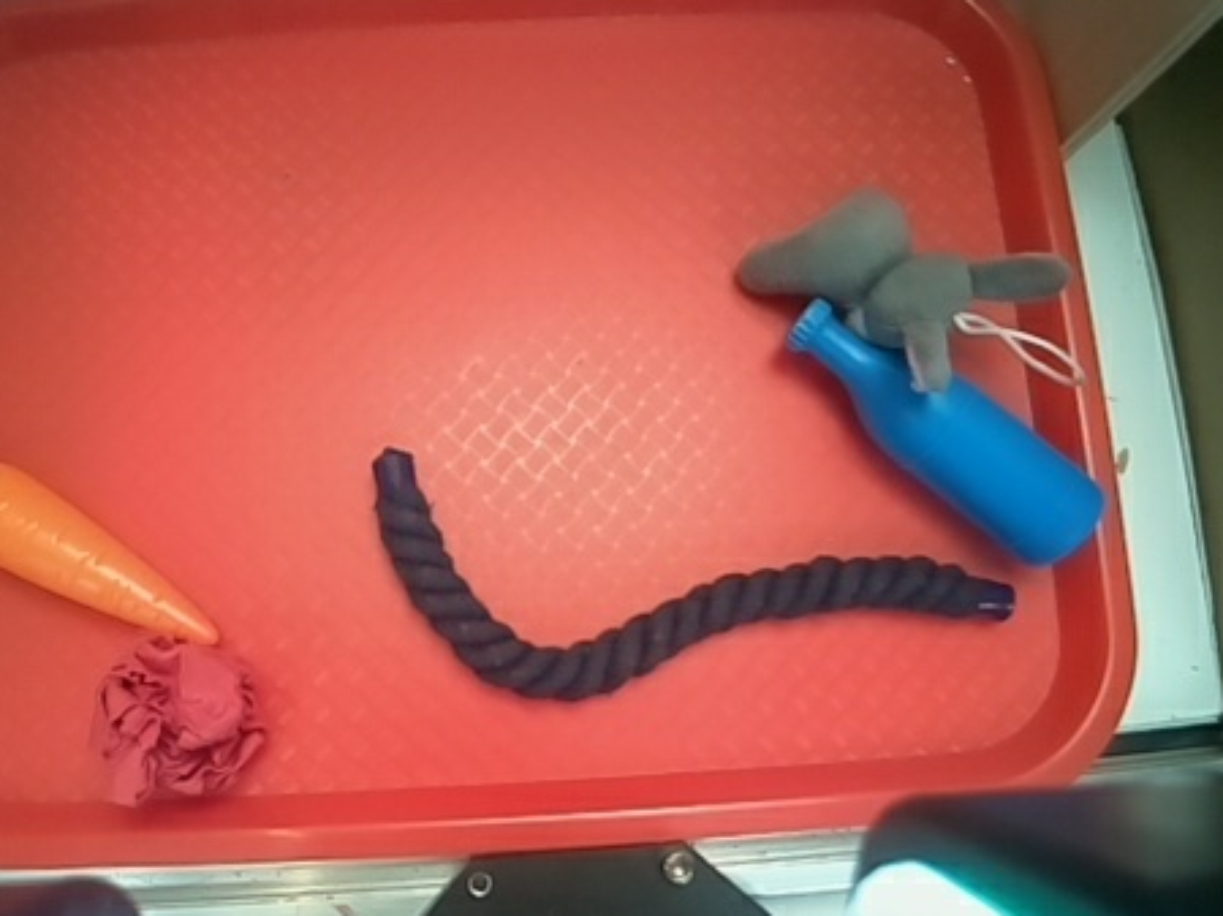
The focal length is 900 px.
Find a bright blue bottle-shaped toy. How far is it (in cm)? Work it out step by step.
Location: (958, 441)
Edges: (800, 321), (1085, 539)
Size in the image = √((1085 - 800)² + (539 - 321)²) = 359 px
Physical size ≈ 11.2 cm
Distance = focal length × physical size / size in the image = 900 × 11.2 / 359 = 28.1 cm
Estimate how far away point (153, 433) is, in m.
0.292
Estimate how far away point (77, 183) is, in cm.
30.0
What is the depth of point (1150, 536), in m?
0.313
